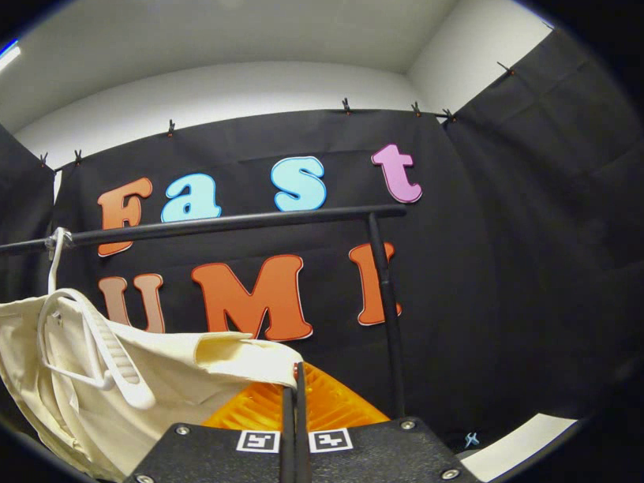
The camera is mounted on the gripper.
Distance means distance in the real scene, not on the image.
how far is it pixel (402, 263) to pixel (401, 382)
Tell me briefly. Pixel (402, 263) and pixel (401, 382) sit about 648 mm from each other.
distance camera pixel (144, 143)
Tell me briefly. The range from the camera to pixel (144, 143) is 958 mm.
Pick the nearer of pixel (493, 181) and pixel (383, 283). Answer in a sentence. Checking pixel (493, 181) against pixel (383, 283), the one with less depth is pixel (383, 283).
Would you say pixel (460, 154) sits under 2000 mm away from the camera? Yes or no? yes
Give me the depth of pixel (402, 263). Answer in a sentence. From the viewpoint of this photo, pixel (402, 263) is 902 mm away.
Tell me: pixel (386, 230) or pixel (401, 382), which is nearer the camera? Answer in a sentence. In the comparison between pixel (386, 230) and pixel (401, 382), the closer to the camera is pixel (401, 382).
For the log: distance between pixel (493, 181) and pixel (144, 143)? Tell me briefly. The distance separating pixel (493, 181) and pixel (144, 143) is roughly 1736 mm.
